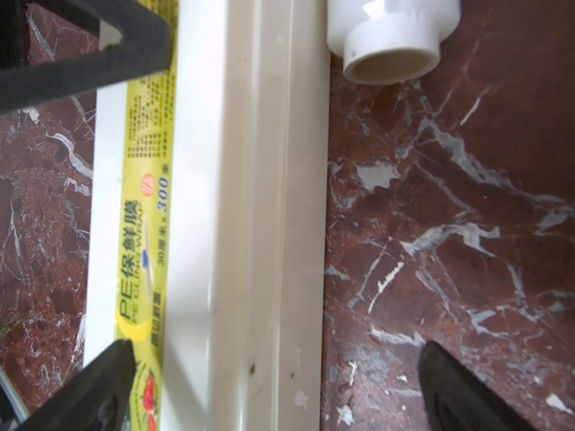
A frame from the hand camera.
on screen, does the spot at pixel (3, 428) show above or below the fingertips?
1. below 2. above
1
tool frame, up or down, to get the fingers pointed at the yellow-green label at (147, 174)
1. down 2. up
2
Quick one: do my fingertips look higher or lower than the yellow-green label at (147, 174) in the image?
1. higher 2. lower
2
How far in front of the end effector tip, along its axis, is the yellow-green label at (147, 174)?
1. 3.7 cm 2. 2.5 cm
1
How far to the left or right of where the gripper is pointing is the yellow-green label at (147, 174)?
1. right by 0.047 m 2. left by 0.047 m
2
